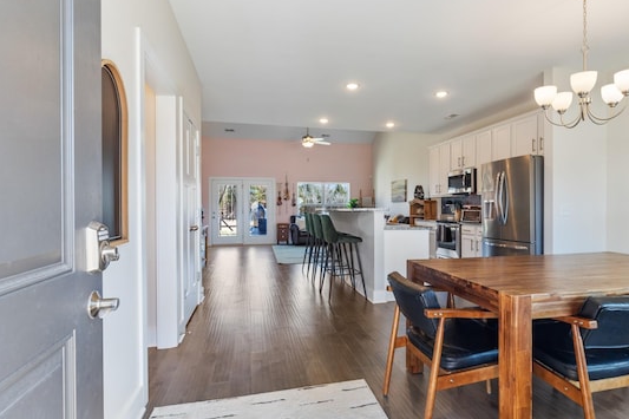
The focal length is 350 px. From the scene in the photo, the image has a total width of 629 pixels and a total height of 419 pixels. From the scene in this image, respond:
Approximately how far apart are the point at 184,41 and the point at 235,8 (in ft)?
2.47

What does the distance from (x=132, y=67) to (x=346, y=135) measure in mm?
9085

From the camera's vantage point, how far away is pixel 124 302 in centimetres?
170

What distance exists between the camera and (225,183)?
10557 millimetres

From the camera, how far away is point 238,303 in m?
4.03

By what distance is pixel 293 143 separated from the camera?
1088cm

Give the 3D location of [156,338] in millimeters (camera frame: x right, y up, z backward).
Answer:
(-1213, -997, -2777)

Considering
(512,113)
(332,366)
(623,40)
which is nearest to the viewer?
(332,366)

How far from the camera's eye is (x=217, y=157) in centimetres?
1050

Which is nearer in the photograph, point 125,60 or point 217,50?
point 125,60

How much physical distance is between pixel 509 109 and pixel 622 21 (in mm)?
2294

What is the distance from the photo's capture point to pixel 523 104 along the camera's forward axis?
15.3ft

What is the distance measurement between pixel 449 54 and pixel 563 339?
2708 millimetres

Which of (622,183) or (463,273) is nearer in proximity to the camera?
(463,273)

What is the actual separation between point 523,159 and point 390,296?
221 cm

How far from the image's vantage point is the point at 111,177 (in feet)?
5.25

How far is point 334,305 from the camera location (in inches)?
154

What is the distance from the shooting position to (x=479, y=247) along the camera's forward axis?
4877mm

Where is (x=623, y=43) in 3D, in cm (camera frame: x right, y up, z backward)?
(278, 150, -301)

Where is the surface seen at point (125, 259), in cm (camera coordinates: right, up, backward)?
(-88, -23, -171)

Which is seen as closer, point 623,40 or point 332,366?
point 332,366

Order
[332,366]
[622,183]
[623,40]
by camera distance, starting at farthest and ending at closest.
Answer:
[622,183] > [623,40] > [332,366]

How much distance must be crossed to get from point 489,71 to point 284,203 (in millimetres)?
7765
